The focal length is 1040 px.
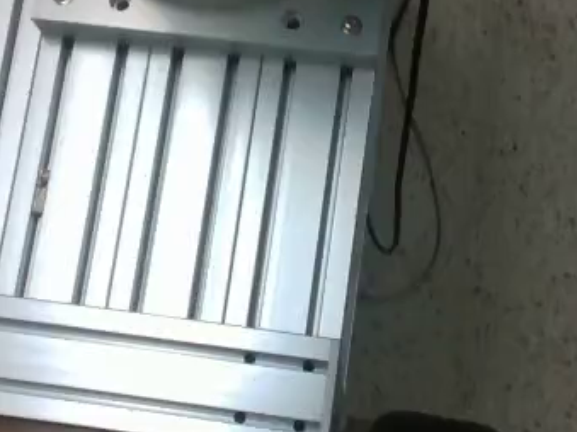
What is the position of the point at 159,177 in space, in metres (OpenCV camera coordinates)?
(-0.069, -0.020, 0.550)

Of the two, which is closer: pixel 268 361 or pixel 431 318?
pixel 268 361

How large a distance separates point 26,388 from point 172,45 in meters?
0.20

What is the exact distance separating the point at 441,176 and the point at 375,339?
0.757 ft

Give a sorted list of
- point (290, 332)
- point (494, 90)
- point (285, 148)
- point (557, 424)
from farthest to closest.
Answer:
point (494, 90) → point (557, 424) → point (285, 148) → point (290, 332)

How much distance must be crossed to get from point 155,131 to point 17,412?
160 mm

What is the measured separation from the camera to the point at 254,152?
0.55m

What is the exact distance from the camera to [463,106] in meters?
1.38

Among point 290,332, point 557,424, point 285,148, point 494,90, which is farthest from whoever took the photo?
point 494,90

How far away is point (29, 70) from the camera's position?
22.32 inches

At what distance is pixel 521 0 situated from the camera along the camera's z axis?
1.41 metres

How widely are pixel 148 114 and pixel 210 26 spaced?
57 mm

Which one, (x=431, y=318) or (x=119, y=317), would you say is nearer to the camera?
(x=119, y=317)

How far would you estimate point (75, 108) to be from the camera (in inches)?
21.99

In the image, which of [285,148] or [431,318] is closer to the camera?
[285,148]

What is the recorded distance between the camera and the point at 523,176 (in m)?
1.35

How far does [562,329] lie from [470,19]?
428 mm

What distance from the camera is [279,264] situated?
1.760ft

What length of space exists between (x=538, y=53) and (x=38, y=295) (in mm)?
1000

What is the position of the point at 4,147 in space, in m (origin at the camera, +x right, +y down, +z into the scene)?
(-0.153, -0.037, 0.558)

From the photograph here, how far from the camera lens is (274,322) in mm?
529

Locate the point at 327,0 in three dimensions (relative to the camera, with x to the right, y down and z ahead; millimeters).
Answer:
(20, -113, 546)

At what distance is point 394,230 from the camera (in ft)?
4.34
